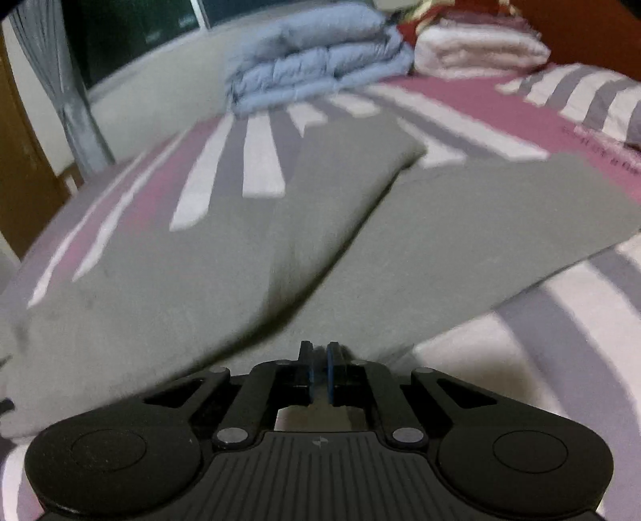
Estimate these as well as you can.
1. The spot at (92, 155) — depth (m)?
1.155 m
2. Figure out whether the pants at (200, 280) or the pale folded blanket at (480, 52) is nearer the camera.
the pants
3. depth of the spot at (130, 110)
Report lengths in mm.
1179 mm
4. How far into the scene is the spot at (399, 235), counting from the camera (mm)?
221 mm
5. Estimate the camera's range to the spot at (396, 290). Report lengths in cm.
18.7 cm
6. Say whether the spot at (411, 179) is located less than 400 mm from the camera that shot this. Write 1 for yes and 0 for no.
1
